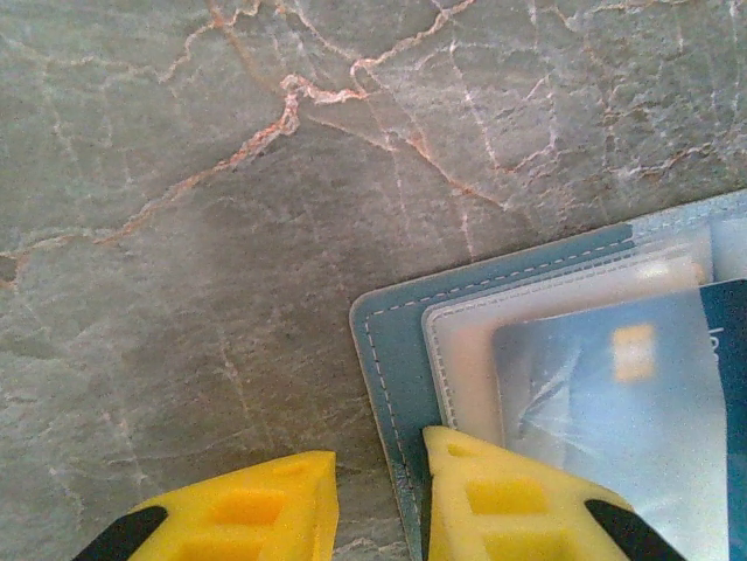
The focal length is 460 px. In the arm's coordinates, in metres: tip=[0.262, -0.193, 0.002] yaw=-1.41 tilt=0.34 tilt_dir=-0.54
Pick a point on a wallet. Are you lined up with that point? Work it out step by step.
Wallet: pixel (681, 250)
Where the gripper would land: (373, 451)
Offset right in the picture ≈ 0.064 m
Offset up in the picture ≈ 0.039 m
Picture right, in the arm's axes = (cos(yaw), sin(yaw)) = (cos(-1.41), sin(-1.41)) = (0.160, -0.987)
Picture up, in the arm's axes = (-sin(yaw), cos(yaw)) = (0.987, 0.160)
Move = offset right × picture right + offset up × picture up = 0.064 × (0.160, -0.987) + 0.039 × (0.987, 0.160) = (0.049, -0.057) m
Goal = tip + move = (0.262, -0.193) + (0.049, -0.057) = (0.311, -0.250) m
Distance to move = √(0.049² + (-0.057)²) = 0.075 m
Lined up (within 0.02 m)? 0.075 ≥ 0.02, so no
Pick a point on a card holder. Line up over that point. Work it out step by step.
Card holder: pixel (385, 316)
Where the gripper would land: (373, 451)
Offset right in the picture ≈ 0.004 m
Offset up in the picture ≈ 0.029 m
Picture right, in the arm's axes = (cos(yaw), sin(yaw)) = (cos(-1.41), sin(-1.41)) = (0.160, -0.987)
Picture up, in the arm's axes = (-sin(yaw), cos(yaw)) = (0.987, 0.160)
Move = offset right × picture right + offset up × picture up = 0.004 × (0.160, -0.987) + 0.029 × (0.987, 0.160) = (0.029, 0.001) m
Goal = tip + move = (0.262, -0.193) + (0.029, 0.001) = (0.291, -0.192) m
Distance to move = √(0.029² + 0.001²) = 0.029 m
Lined up before moving (within 0.02 m)? 0.029 ≥ 0.02, so no
